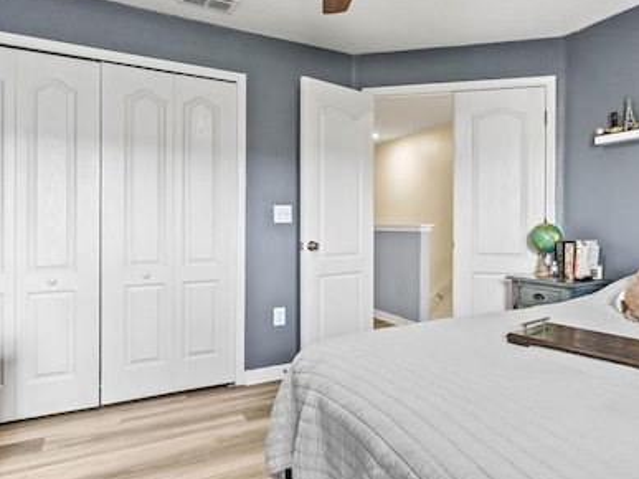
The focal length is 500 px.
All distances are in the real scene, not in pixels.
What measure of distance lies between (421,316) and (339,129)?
7.79 ft

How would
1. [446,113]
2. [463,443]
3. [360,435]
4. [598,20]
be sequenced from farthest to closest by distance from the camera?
[446,113] > [598,20] > [360,435] > [463,443]

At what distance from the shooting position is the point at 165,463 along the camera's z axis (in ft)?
8.00

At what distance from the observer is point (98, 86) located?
3.12 m

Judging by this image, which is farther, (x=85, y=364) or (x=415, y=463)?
(x=85, y=364)

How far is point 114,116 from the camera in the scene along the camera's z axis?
3158 mm

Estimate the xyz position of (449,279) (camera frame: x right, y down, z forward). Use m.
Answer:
(1.63, 0.50, 5.96)

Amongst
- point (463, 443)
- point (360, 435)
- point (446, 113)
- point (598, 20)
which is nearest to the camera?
point (463, 443)

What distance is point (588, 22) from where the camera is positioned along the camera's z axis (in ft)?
9.76

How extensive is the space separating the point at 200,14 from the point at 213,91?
47 centimetres

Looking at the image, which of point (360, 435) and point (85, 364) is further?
point (85, 364)

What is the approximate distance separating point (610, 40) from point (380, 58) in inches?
63.5

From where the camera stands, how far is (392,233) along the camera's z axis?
561 cm

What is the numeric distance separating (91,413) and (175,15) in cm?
246

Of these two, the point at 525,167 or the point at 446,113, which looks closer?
the point at 525,167

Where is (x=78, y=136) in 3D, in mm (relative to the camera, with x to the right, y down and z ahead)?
(-1345, -593, 3085)

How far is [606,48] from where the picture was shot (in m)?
2.94

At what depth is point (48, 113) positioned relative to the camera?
303 cm

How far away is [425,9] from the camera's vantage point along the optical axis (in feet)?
9.64

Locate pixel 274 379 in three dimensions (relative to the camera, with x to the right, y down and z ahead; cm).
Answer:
(-29, 98, 360)

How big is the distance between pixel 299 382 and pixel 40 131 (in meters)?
2.27

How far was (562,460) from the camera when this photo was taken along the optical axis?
835 millimetres

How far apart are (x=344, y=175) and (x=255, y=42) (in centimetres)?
109
